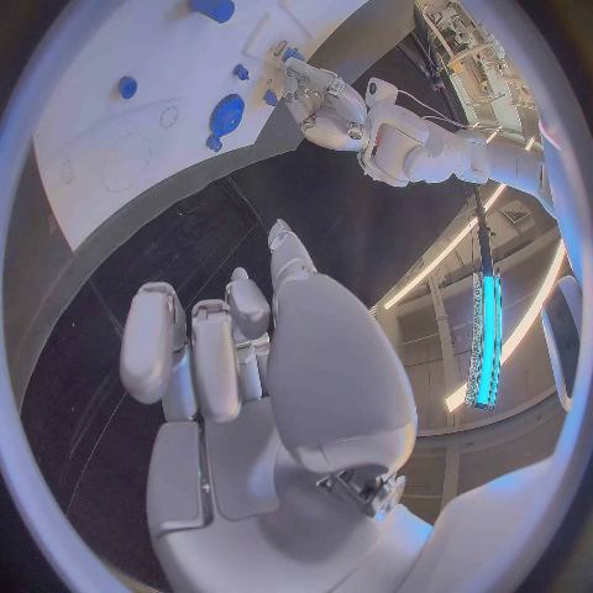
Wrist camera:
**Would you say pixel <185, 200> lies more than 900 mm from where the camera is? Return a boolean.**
false

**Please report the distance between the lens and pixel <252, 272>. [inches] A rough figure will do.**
About 35 in.

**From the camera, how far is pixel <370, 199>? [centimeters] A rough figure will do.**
The camera is 90 cm from pixel <370, 199>.

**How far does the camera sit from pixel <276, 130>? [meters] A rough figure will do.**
The camera is 0.37 m from pixel <276, 130>.

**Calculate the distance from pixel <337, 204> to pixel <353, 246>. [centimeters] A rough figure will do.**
Approximately 26 cm.

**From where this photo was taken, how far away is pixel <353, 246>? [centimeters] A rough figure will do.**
About 106 cm from the camera.

